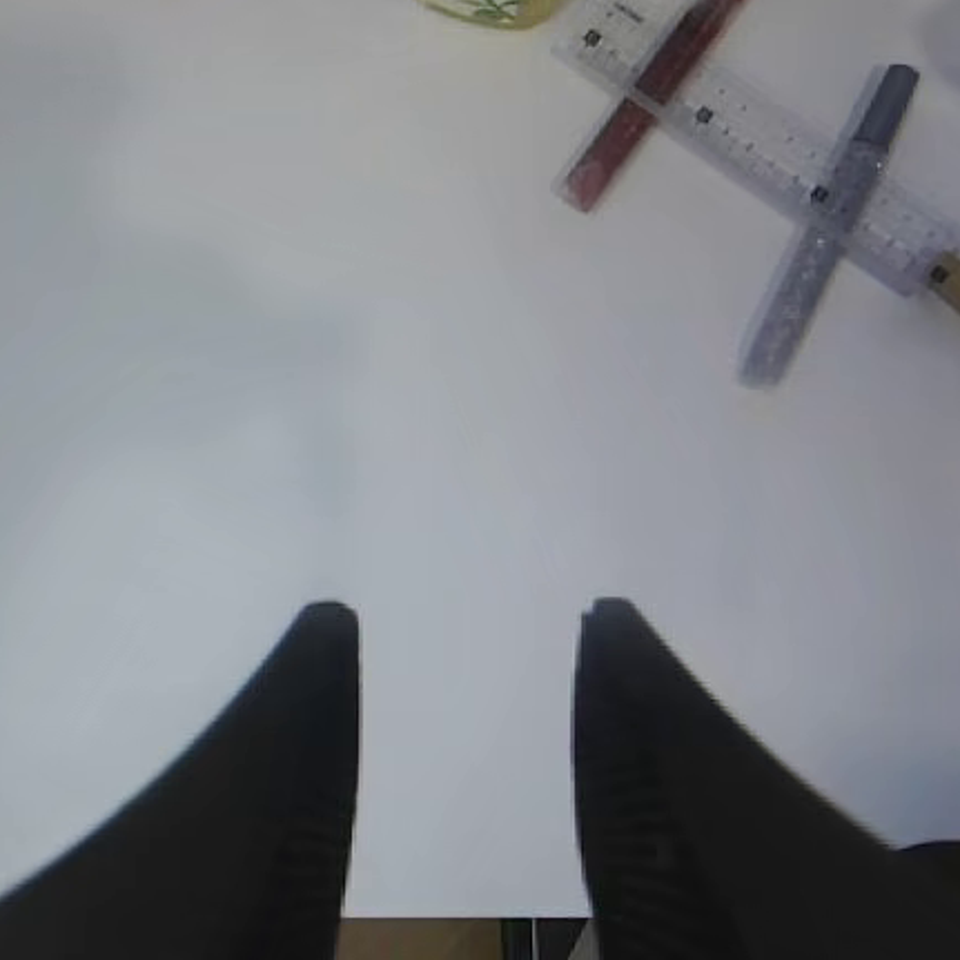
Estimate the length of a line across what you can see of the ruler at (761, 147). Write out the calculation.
Real size ≈ 3.3 cm
Edge pixels: (738, 182), (787, 111)
Size in pixels = √((787 − 738)² + (182 − 111)²) = 86 px
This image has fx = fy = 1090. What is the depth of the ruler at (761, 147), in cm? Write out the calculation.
Distance = focal length × real size ÷ size in pixels = 1090 × 3.3 ÷ 86 = 41.8 cm
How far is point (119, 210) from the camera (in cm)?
41.4
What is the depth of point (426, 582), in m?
0.393
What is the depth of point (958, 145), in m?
0.406
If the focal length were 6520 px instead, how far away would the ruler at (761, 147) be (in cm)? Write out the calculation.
Distance = focal length × real size ÷ size in pixels = 6520 × 3.3 ÷ 86 = 250.2 cm
